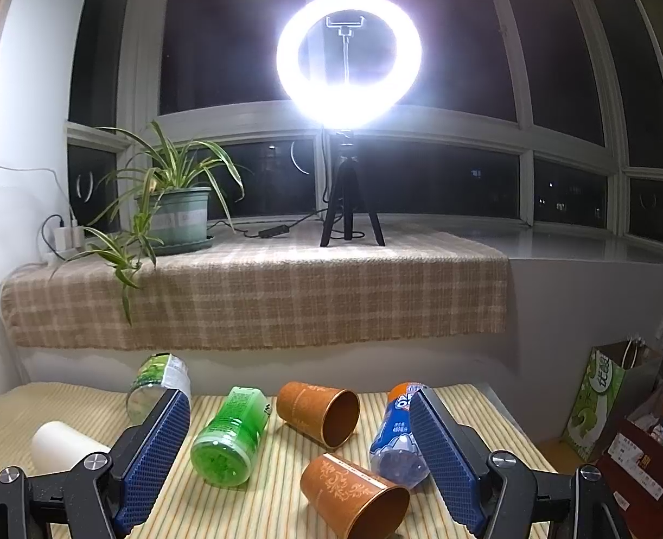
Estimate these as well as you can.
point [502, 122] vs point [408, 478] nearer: point [408, 478]
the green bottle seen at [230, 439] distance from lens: 11in
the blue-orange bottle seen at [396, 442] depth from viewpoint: 11in
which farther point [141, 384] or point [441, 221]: point [441, 221]
